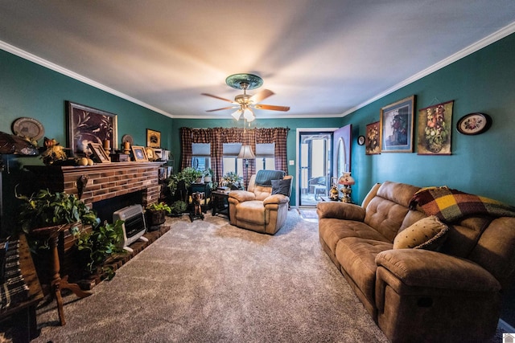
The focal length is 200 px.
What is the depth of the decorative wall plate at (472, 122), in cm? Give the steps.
Edge pixels: (456, 124), (492, 124)
Real size ≈ 34.9 cm
Apparent size = 492 - 456 = 36 px
Distance from the camera = focal length × real size / apparent size = 200 × 34.9 / 36 = 193.9 cm
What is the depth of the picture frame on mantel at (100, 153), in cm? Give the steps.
Edge pixels: (91, 142), (106, 163)
Real size ≈ 35.0 cm
Apparent size = √((106 - 91)² + (163 - 142)²) = 26 px
Distance from the camera = focal length × real size / apparent size = 200 × 35.0 / 26 = 269.2 cm
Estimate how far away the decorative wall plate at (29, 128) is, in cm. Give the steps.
Edge pixels: (11, 124), (44, 132)
Real size ≈ 37.4 cm
Apparent size = √((44 - 11)² + (132 - 124)²) = 34 px
Distance from the camera = focal length × real size / apparent size = 200 × 37.4 / 34 = 220.0 cm
